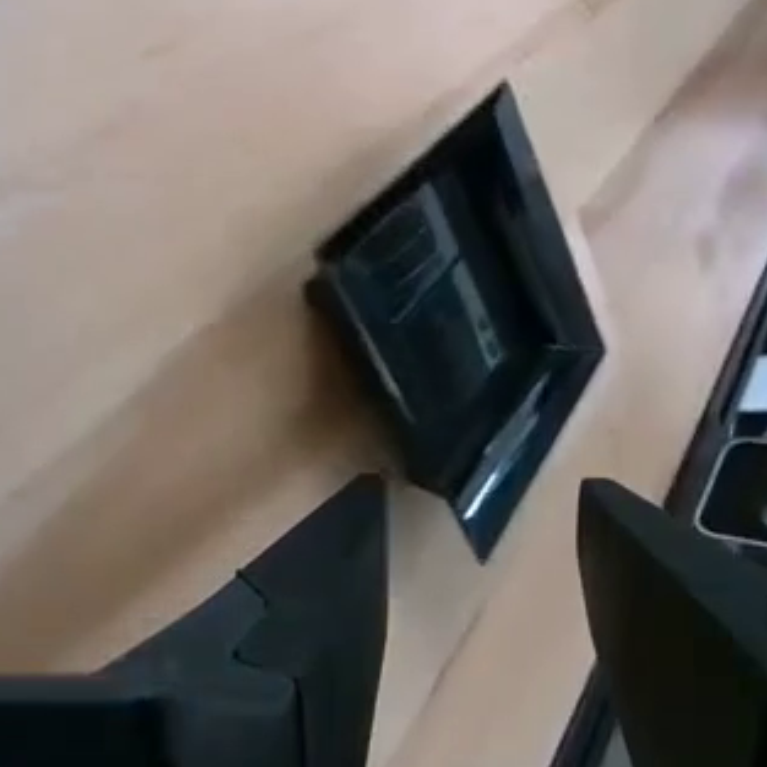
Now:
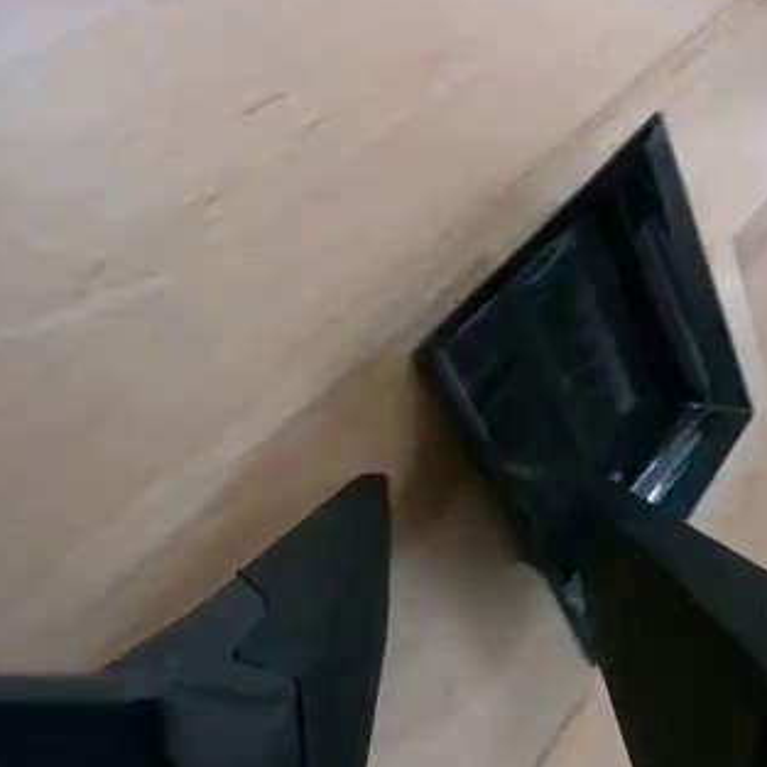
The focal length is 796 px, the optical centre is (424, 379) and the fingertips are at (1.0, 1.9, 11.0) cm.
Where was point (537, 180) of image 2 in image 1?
[403, 135]
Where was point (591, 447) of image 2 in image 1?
[468, 376]
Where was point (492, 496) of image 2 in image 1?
[384, 423]
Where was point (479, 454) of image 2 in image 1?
[373, 381]
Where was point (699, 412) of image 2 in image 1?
[557, 355]
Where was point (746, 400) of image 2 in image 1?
[598, 341]
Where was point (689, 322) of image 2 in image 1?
[544, 274]
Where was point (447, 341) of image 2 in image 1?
[335, 272]
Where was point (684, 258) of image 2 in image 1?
[536, 211]
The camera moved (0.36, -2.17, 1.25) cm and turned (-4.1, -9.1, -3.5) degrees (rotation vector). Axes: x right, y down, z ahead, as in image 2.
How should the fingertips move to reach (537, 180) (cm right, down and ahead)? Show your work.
Match in image 1: (403, 135)
Lens distortion: small
Without the rotation = (403, 135) rotated by (4.1, 9.1, 3.5) degrees = (548, 71)
Shift in y = 71 - 180 = -109 px
Pixels from centre = 71 - 379 = -308 px
Depth = (focal length × move down - pixels from centre × move ahead) / shift = (796 × (-2.17) - (-308) × 1.25) / (-109) = (-1727.32 - (-385)) / (-109) = -1342.32 / (-109) = 12.3 cm
Right of the camera = (x - centre x) × depth / focal length = (537 - 424) × 12.3 / 796 = 1.7 cm
Down from the camera = (y - centre y) × depth / focal length = (180 - 379) × 12.3 / 796 = -3.1 cm
Offset = (right, down, depth) - fingertips = (1.7, -3.1, 12.3) - (1.0, 1.9, 11.0) = (0.7, -5.0, 1.3) cm
Between the fingers? no
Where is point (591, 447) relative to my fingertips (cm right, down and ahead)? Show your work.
Match in image 1: (468, 376)
Lens distortion: small
Without the rotation = (468, 376) rotated by (4.1, 9.1, 3.5) degrees = (599, 325)
Shift in y = 325 - 447 = -122 px
Pixels from centre = 325 - 379 = -54 px
Depth = (focal length × move down - pixels from centre × move ahead) / shift = (796 × (-2.17) - (-54) × 1.25) / (-122) = (-1727.32 - (-67.5)) / (-122) = -1659.82 / (-122) = 13.6 cm
Right of the camera = (x - centre x) × depth / focal length = (591 - 424) × 13.6 / 796 = 2.9 cm
Down from the camera = (y - centre y) × depth / focal length = (447 - 379) × 13.6 / 796 = 1.2 cm
Offset = (right, down, depth) - fingertips = (2.9, 1.2, 13.6) - (1.0, 1.9, 11.0) = (1.9, -0.7, 2.6) cm
Between the fingers? no
